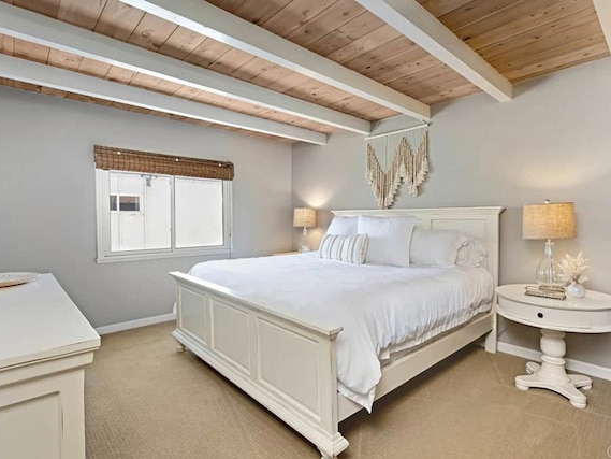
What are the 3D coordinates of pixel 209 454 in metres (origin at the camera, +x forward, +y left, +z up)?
(1.79, 0.49, -1.15)

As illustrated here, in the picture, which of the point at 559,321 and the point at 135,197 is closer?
the point at 559,321

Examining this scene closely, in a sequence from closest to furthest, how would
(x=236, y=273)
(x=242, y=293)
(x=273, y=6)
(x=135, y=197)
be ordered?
(x=273, y=6), (x=242, y=293), (x=236, y=273), (x=135, y=197)

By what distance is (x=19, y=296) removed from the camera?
1.51 metres

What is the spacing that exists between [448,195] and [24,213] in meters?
4.03

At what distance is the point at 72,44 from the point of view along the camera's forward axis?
2.09m

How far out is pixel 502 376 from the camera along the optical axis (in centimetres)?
253

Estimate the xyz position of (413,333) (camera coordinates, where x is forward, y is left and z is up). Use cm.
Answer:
(204, -65, -62)

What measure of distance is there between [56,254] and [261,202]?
2.44 meters

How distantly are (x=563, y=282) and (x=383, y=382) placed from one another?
5.50 ft

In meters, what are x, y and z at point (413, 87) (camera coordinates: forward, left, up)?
(3.05, -0.98, 1.27)

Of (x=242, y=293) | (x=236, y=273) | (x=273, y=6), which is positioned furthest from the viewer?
(x=236, y=273)

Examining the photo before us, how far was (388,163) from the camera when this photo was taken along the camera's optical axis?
3941mm

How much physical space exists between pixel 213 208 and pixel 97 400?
8.74 feet

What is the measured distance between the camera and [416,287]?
2188 millimetres

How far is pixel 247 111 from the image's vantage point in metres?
3.75

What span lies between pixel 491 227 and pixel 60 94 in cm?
415

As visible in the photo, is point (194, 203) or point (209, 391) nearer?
point (209, 391)

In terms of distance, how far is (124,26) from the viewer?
82.7 inches

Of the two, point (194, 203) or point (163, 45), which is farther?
point (194, 203)

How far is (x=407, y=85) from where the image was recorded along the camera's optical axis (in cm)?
301

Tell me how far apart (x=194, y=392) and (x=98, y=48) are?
231 centimetres

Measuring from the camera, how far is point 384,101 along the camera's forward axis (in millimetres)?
3021
